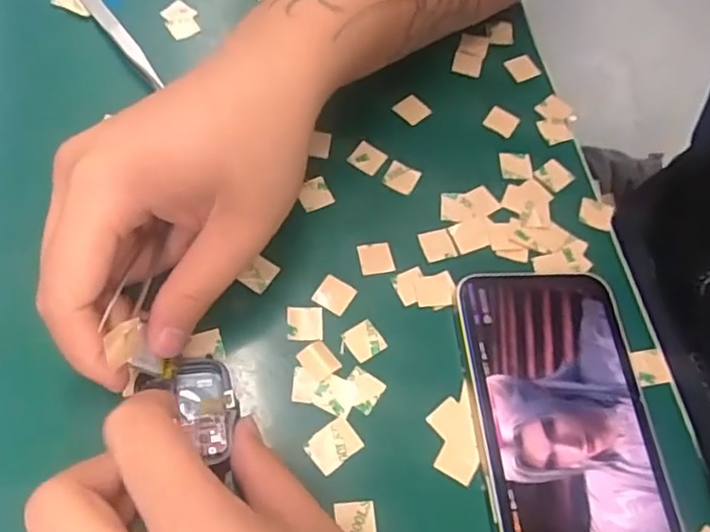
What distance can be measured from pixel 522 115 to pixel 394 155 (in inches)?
3.03

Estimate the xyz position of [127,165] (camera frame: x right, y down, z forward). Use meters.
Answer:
(-0.073, -0.032, 0.192)

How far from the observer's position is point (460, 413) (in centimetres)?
25.7

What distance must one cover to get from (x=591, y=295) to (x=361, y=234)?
0.347 ft

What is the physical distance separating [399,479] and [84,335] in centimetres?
13.1

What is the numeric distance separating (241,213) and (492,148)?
0.519 feet

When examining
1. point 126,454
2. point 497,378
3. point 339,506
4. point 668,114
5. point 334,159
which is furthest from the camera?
point 668,114

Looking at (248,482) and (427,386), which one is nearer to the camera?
(248,482)

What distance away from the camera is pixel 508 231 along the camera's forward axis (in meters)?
0.300

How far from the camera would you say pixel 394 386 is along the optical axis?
0.259 m

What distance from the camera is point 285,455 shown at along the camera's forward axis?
0.239 m

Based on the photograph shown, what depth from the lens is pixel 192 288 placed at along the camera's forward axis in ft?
0.724

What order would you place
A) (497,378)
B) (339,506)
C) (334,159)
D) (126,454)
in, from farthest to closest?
(334,159) > (497,378) > (339,506) > (126,454)

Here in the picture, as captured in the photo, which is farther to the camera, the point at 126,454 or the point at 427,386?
the point at 427,386

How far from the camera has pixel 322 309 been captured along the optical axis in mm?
269

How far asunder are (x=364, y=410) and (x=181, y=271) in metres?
0.093

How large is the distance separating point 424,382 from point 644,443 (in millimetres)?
89

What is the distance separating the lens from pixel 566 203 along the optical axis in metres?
0.314

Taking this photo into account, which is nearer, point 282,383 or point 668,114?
point 282,383

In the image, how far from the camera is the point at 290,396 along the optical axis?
0.250 m

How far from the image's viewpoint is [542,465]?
0.801 ft

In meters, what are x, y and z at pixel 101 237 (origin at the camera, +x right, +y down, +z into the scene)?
(-0.082, -0.009, 0.194)

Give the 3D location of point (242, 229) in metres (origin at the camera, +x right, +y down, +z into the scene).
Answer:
(-0.041, -0.013, 0.220)
